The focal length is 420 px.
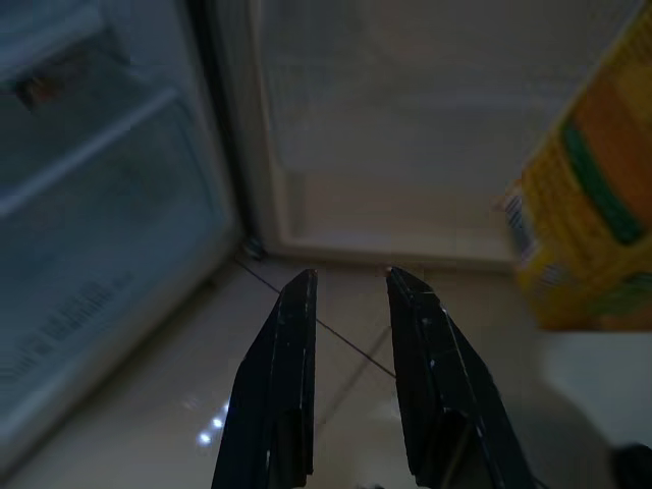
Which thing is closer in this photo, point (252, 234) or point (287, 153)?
point (287, 153)

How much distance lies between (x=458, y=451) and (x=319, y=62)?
0.354m

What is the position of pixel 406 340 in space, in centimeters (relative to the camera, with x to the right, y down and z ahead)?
(1.6, 2.0, 8.6)

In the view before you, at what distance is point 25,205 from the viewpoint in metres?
0.351

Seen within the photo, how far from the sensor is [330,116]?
0.405 m

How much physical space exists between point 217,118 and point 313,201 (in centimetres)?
14.9

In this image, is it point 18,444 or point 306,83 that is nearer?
point 306,83

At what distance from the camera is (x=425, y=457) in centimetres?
7.4

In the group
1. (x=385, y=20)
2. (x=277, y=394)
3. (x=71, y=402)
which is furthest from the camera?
(x=71, y=402)

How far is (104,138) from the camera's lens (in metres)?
0.388

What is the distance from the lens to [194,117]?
45.1 centimetres

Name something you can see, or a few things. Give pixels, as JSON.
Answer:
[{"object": "carton", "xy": [592, 223]}]

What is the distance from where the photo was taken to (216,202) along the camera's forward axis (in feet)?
1.844

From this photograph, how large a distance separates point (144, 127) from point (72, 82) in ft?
0.303

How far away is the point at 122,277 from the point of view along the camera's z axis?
503mm

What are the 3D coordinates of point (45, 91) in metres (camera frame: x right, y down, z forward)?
(-0.280, -0.150, 0.406)

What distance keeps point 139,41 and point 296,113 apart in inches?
6.72

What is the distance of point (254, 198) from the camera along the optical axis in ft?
1.709
